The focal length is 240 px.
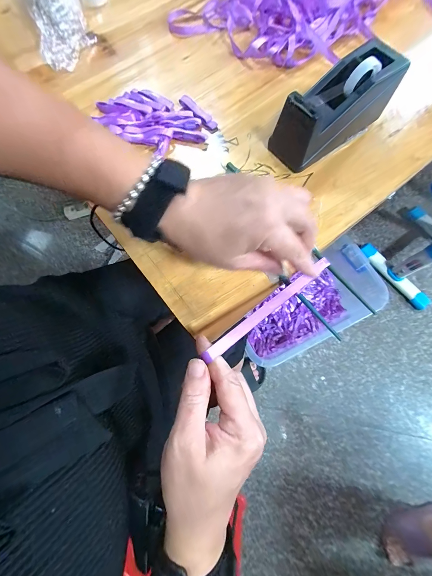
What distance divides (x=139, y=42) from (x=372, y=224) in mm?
1105

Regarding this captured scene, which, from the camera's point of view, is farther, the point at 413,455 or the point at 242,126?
the point at 413,455

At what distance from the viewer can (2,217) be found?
103.1 cm

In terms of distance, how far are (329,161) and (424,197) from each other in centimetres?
120.8

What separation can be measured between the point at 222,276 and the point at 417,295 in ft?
3.453

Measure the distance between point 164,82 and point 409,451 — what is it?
1226mm

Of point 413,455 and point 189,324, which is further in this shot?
point 413,455

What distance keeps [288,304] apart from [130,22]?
733 millimetres

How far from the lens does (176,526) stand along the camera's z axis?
165mm

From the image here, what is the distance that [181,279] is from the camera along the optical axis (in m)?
0.269

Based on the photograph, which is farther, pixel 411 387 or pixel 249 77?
pixel 411 387

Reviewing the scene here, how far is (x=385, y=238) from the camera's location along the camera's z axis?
1.089m

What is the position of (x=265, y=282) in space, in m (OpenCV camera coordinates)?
(0.054, -0.006, 0.268)

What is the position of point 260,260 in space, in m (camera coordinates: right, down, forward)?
(0.040, -0.025, 0.220)

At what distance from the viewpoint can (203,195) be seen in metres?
0.186

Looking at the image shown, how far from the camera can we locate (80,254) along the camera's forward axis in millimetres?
1099

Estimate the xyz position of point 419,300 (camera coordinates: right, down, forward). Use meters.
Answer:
(0.805, 0.051, 0.966)

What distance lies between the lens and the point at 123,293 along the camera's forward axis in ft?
1.533

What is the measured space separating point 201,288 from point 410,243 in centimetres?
118.6

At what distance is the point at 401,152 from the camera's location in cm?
32.0

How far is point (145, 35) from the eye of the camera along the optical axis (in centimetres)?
40.0

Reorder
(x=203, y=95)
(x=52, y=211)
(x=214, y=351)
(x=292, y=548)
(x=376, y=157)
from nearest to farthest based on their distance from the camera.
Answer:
(x=214, y=351) < (x=376, y=157) < (x=203, y=95) < (x=292, y=548) < (x=52, y=211)

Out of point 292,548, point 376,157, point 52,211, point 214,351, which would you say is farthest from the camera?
point 52,211
